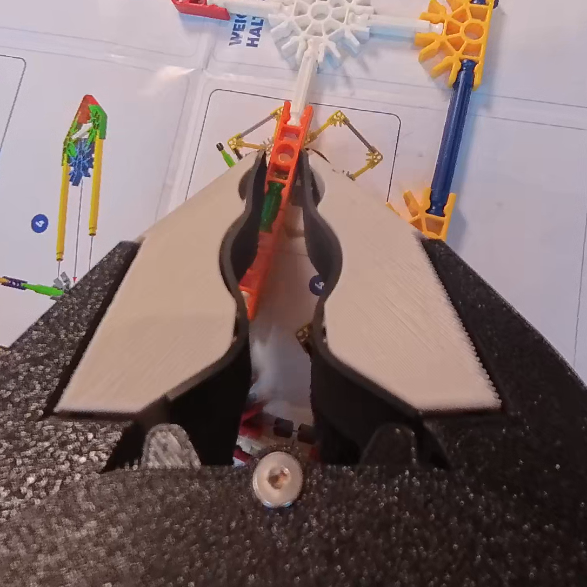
Seen from the camera, the orange connector seen at 286,151 lies at a depth of 6in.
Seen from the camera, pixel 398,382 lies at a depth of 3in.
Seen from the camera, pixel 546,357 lies at a depth of 3in.
Seen from the camera, pixel 345,201 lies at a depth of 4in.
Seen from the camera, pixel 332,134 lies at a depth of 6in.
Seen from the camera, pixel 455,136 lies at a depth of 5in.
The picture puts pixel 542,311 at a depth of 6in.
Pixel 226,143 is at a depth of 6in.
